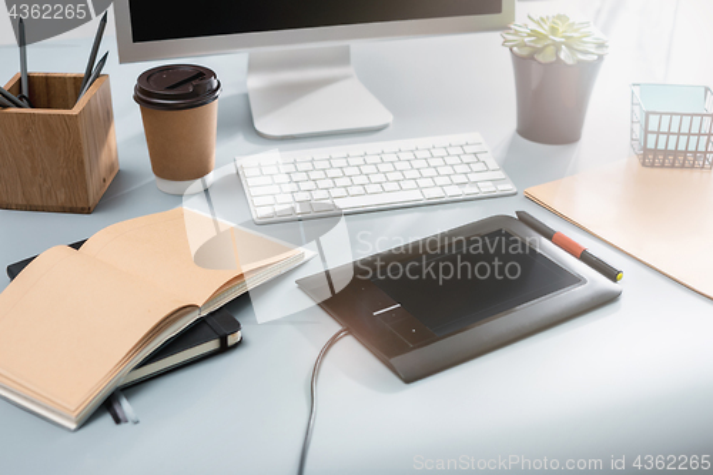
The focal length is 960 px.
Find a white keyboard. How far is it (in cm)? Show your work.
Position in the image: (370, 177)
Edges: (244, 186), (498, 166)
Span in pixels = sqrt((498 - 244)^2 + (186 - 166)^2) = 255 px
True span ≈ 26.8 cm
Depth = focal length * true span / span in pixels = 960 * 26.8 / 255 = 100.9 cm
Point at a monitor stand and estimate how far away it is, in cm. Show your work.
Position in the image: (310, 94)
Edges: (248, 83), (392, 116)
Span in pixels = sqrt((392 - 248)^2 + (116 - 83)^2) = 148 px
True span ≈ 17.9 cm
Depth = focal length * true span / span in pixels = 960 * 17.9 / 148 = 116.1 cm
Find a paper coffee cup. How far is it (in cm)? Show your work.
Position in the image: (180, 124)
Edges: (176, 64), (186, 191)
Span in pixels = sqrt((186 - 176)^2 + (191 - 64)^2) = 127 px
True span ≈ 12.8 cm
Depth = focal length * true span / span in pixels = 960 * 12.8 / 127 = 96.8 cm
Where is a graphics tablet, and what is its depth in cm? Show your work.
Position in the image: (459, 295)
Edges: (328, 313), (619, 287)
Span in pixels = sqrt((619 - 328)^2 + (313 - 287)^2) = 292 px
True span ≈ 26.1 cm
Depth = focal length * true span / span in pixels = 960 * 26.1 / 292 = 85.8 cm
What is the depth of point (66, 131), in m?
0.92
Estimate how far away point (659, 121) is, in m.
1.05
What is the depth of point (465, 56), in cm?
139.5
